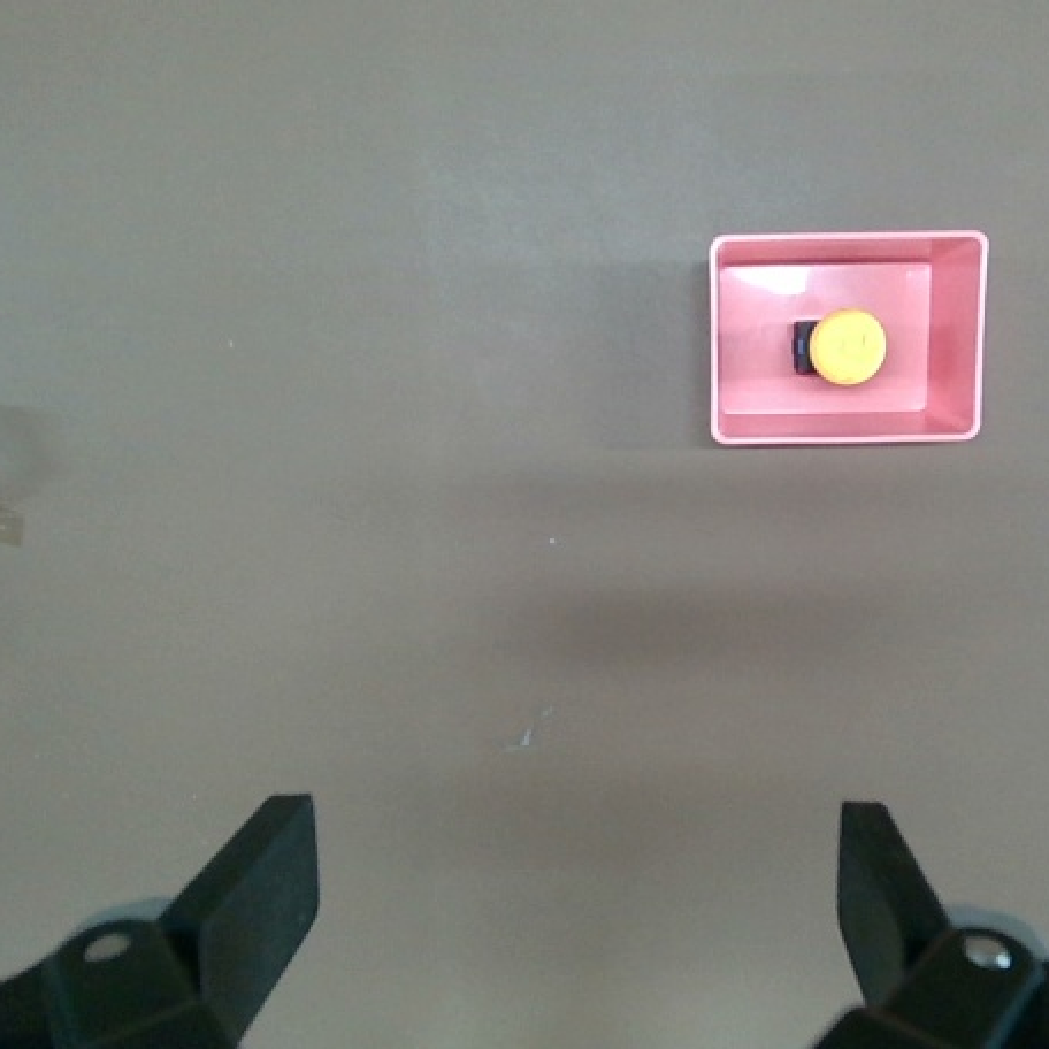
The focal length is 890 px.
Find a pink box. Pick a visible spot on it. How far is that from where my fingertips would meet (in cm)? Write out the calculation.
Where the fingertips would meet: pixel (586, 824), depth ~ 16.4 cm
Pink box: pixel (923, 279), depth ~ 53.1 cm
Ahead = object depth - fingertip depth = 53.1 - 16.4 = 36.7 cm
Right of the fingertips ~ 17.7 cm
Down from the fingertips ~ -19.2 cm
Straight-line distance = sqrt(ahead**2 + right**2 + down**2) = sqrt(36.7**2 + 17.7**2 + (-19.2)**2) = 45.0 cm
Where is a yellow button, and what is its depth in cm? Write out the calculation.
Pixel: (847, 346)
Edge pixels: (810, 347), (886, 347)
Size in the image = 886 - 810 = 76 px
Actual size ~ 3.9 cm
Distance = focal length * actual size / size in the image = 890 * 3.9 / 76 = 45.7 cm
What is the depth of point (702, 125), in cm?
51.8
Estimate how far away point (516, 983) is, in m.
0.620
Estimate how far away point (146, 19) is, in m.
0.511
